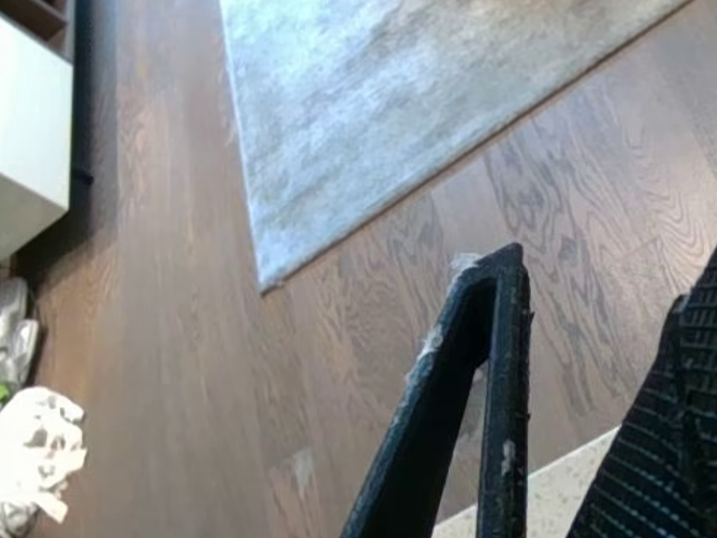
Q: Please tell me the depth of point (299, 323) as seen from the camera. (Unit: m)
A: 2.1 m
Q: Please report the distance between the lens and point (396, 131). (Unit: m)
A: 2.2 m
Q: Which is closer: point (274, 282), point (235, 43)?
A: point (274, 282)
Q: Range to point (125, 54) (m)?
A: 3.2 m
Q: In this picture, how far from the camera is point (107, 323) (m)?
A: 2.6 m
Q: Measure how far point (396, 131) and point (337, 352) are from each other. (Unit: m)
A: 0.5 m
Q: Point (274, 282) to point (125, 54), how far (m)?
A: 1.3 m
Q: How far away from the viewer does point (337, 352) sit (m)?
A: 2.0 m
